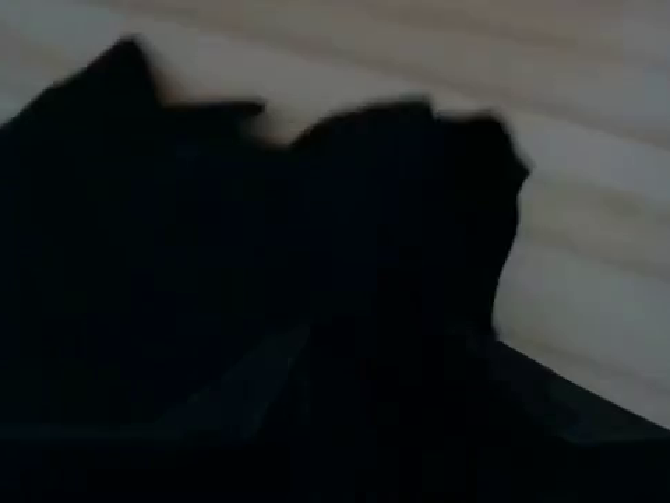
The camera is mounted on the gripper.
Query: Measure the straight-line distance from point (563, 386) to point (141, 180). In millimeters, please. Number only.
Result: 197
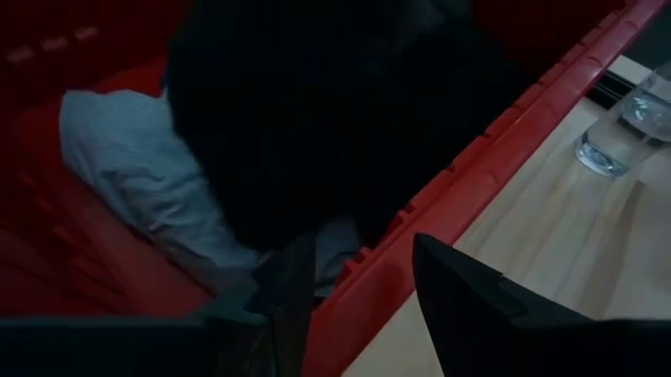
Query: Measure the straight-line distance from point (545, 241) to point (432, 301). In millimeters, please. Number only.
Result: 413
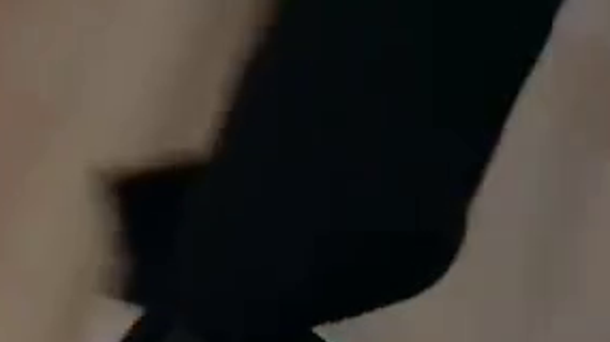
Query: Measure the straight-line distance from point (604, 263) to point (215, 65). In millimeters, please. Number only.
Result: 288
